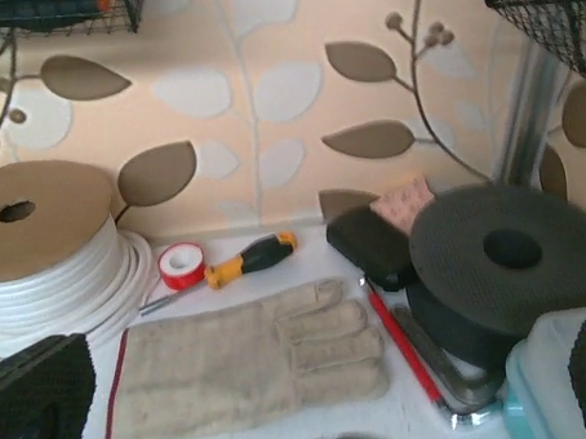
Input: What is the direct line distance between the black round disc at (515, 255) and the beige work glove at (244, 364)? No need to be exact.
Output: 281 millimeters
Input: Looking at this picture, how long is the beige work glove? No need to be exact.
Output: 248 millimeters
